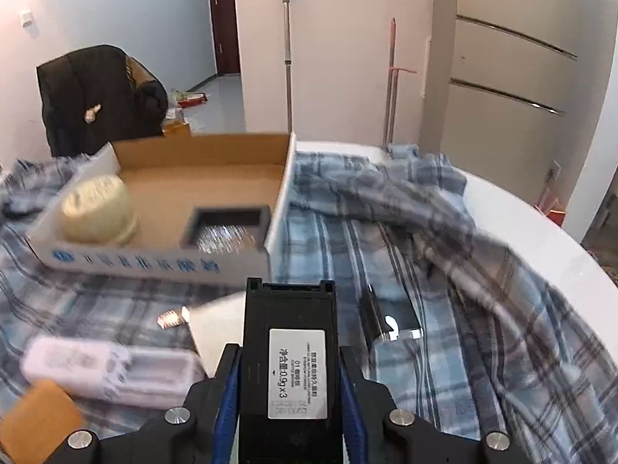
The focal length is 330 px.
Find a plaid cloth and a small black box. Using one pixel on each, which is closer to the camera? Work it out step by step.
Plaid cloth: pixel (504, 355), depth ~ 17.6 cm
Small black box: pixel (290, 411), depth ~ 9.8 cm
Compare the depths: 9.8 < 17.6
Closer to the camera: small black box
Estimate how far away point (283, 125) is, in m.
1.654
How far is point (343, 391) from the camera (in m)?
0.097
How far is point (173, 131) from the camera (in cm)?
211.0
